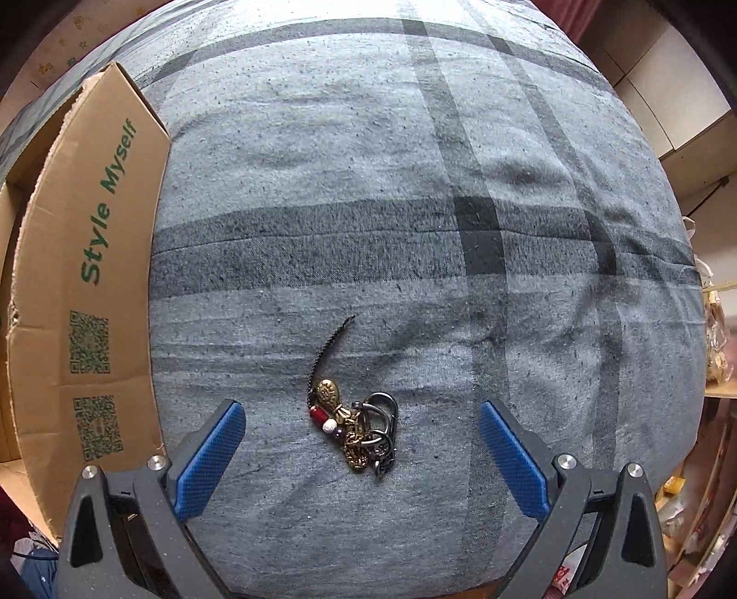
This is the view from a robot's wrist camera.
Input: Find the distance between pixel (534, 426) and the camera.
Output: 147 mm
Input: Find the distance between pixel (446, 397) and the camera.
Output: 153 mm
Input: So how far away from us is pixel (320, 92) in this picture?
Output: 177 mm
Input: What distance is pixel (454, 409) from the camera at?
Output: 152 mm
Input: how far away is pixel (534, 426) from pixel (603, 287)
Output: 116 mm
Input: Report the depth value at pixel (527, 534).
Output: 137 mm
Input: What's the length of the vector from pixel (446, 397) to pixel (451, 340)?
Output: 32 mm
